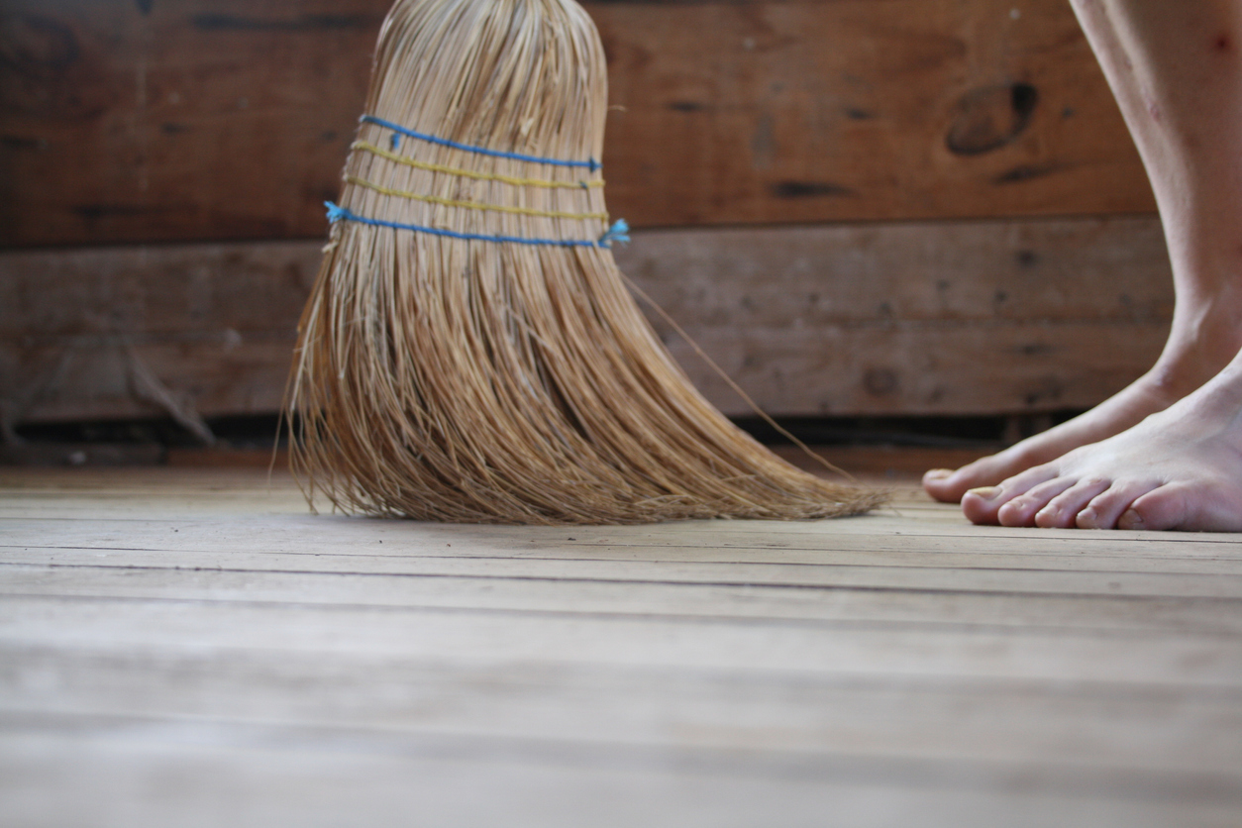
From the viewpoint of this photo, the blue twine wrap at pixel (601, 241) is 85.7 centimetres away.
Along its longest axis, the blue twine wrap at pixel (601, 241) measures 17.4 centimetres.
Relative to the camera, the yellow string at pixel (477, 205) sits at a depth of 80.7 centimetres.
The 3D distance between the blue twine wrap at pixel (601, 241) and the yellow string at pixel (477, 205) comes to 8.5 centimetres.
